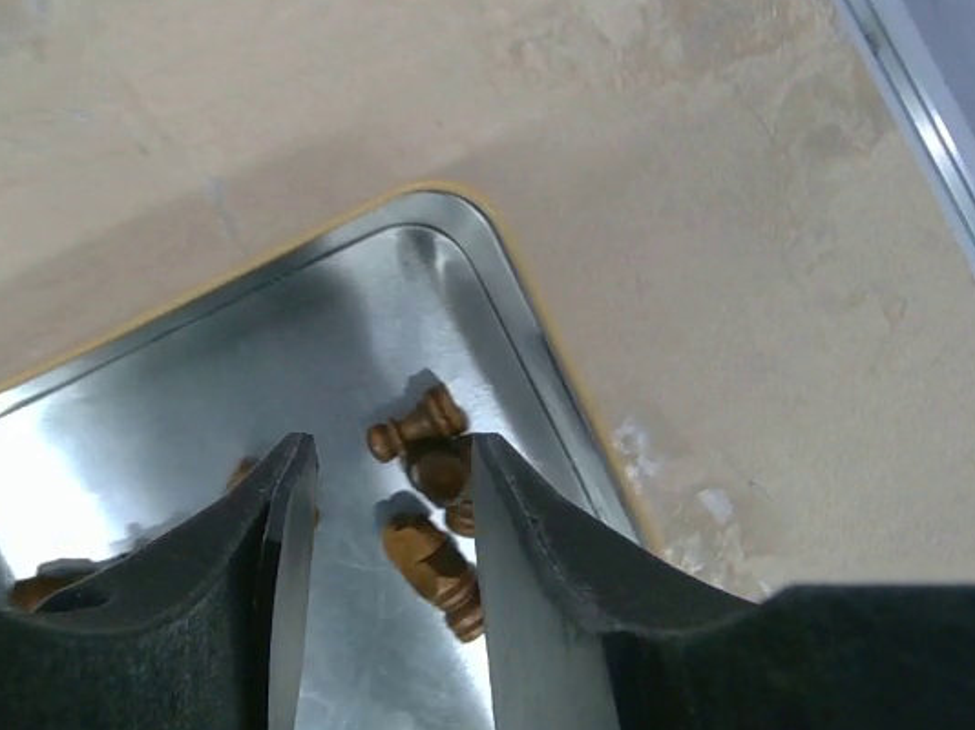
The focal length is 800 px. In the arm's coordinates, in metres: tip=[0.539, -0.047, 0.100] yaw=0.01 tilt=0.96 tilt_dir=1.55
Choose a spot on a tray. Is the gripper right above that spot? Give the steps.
Tray: at (161, 448)
Spot straight below the gripper: (385, 438)
Offset right in the image ≈ -0.063 m
Offset up in the image ≈ -0.002 m
Image right, in the arm's axes = (cos(yaw), sin(yaw)) = (cos(0.01), sin(0.01)) = (1.000, 0.010)
Image up, in the arm's axes = (-sin(yaw), cos(yaw)) = (-0.010, 1.000)
Move = offset right · image right + offset up · image up = -0.063 · (1.000, 0.010) + (-0.002) · (-0.010, 1.000) = (-0.063, -0.003) m
New position = tip + move = (0.539, -0.047) + (-0.063, -0.003) = (0.476, -0.050) m
Length of the move = √((-0.063)² + (-0.003)²) = 0.063 m
Lined up (within 0.02 m)? 0.063 ≥ 0.02, so no
